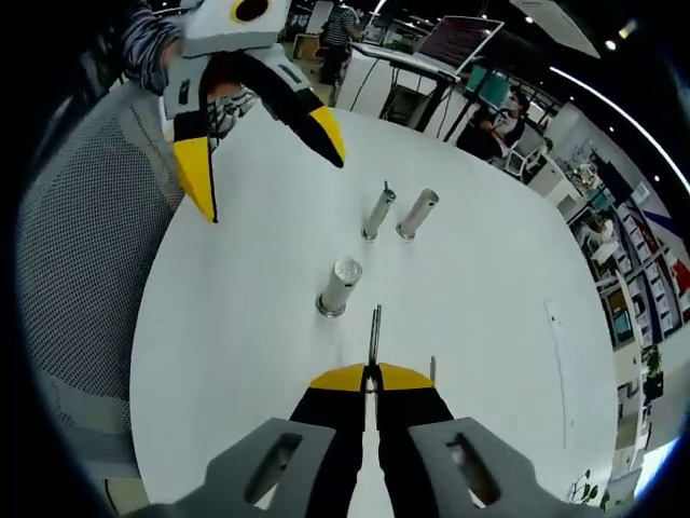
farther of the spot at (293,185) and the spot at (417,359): the spot at (293,185)
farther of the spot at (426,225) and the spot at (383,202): the spot at (426,225)
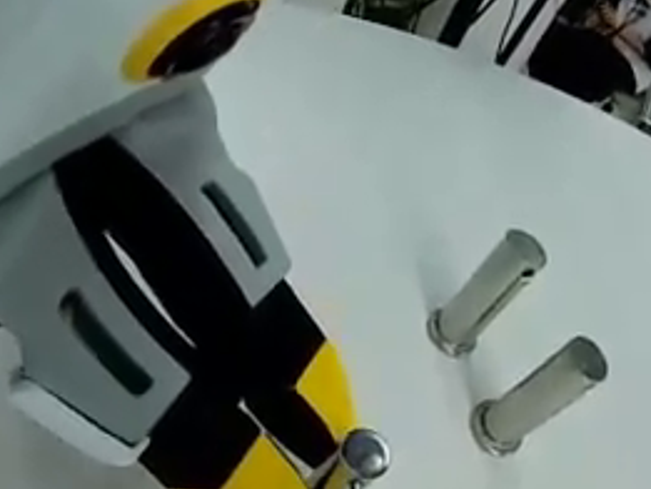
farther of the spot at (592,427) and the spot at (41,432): the spot at (592,427)
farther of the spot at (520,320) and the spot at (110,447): the spot at (520,320)
